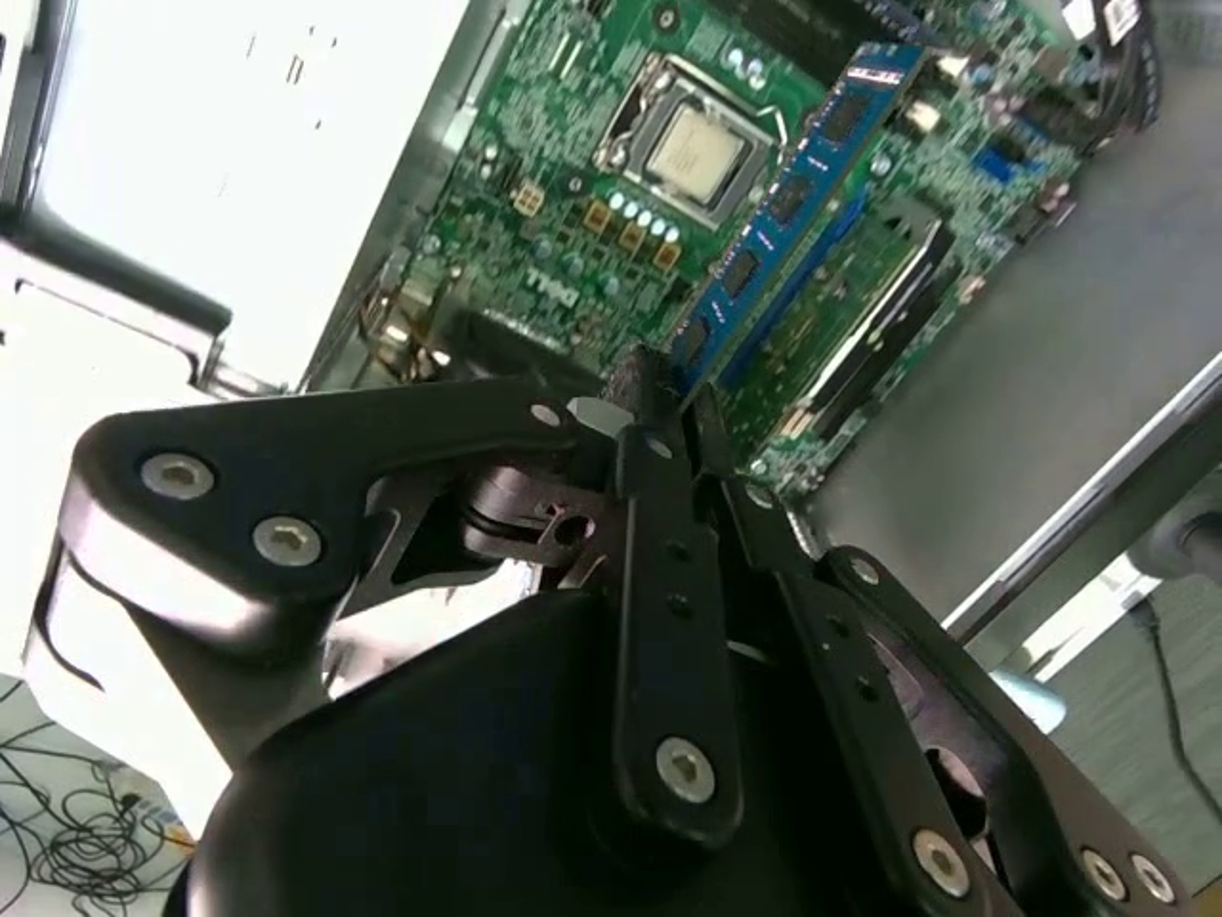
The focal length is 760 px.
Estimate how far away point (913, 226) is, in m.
0.298
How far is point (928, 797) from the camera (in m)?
0.075
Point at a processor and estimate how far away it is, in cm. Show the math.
Location: (697, 144)
Edge pixels: (672, 192), (718, 121)
Size in the image = √((718 - 672)² + (192 - 121)²) = 85 px
Actual size ≈ 3.4 cm
Depth = focal length × actual size / size in the image = 760 × 3.4 / 85 = 30.4 cm
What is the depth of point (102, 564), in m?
0.071
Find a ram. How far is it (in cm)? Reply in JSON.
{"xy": [802, 182], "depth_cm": 15.2}
